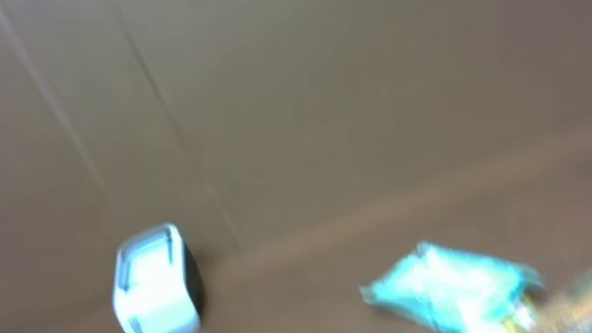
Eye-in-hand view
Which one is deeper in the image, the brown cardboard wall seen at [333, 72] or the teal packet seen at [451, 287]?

The brown cardboard wall is further away.

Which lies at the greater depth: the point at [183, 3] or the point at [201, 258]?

The point at [201, 258], I'd say.

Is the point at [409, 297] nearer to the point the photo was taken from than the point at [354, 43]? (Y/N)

Y.

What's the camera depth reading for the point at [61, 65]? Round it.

It's roughly 23 inches from the lens.

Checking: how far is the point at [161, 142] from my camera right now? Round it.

Somewhere near 25 inches.

